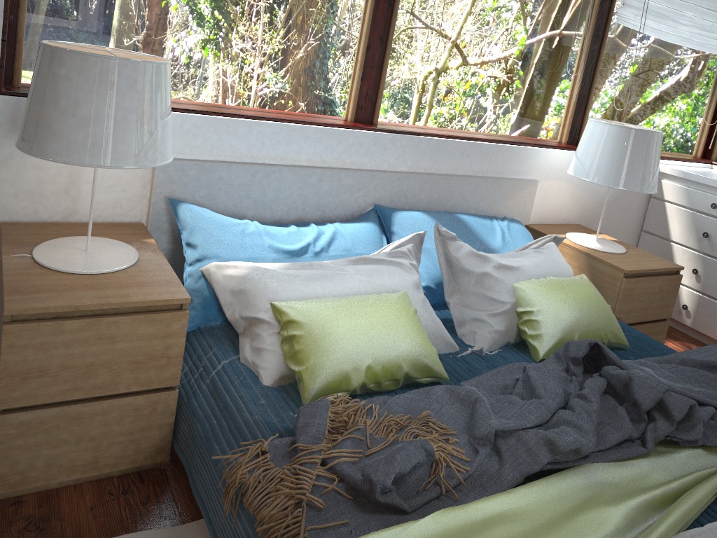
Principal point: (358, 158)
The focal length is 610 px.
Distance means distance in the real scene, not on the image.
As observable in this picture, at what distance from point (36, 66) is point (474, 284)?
1556mm

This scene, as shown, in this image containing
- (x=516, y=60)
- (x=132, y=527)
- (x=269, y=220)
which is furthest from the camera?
(x=516, y=60)

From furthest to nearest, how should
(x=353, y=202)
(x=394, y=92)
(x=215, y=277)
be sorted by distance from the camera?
(x=394, y=92) → (x=353, y=202) → (x=215, y=277)

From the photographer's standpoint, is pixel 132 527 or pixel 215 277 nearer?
pixel 132 527

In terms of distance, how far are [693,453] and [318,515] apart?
0.99 metres

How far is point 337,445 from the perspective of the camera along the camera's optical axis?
1.37 metres

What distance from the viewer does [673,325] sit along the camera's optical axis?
3.48 m

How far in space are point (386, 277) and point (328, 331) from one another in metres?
0.39

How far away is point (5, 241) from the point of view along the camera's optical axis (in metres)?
1.75

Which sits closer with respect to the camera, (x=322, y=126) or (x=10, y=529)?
(x=10, y=529)

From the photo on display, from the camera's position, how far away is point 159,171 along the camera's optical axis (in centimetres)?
208

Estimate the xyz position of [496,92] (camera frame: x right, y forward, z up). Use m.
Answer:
(0.68, 3.01, 0.32)

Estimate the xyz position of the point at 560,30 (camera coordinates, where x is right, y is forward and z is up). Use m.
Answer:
(1.03, 3.13, 0.65)

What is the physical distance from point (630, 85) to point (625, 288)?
126 cm

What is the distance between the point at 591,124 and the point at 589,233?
0.63 m

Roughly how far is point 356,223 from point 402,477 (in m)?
1.17

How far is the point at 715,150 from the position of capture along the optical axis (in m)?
3.99

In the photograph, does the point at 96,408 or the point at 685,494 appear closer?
the point at 685,494

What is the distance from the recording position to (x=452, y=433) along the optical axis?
144 cm

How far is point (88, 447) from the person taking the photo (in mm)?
1557

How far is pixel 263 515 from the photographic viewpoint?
124 centimetres

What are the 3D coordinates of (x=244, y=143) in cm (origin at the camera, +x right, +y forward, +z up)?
(-42, 226, 5)

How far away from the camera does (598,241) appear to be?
2.95 m
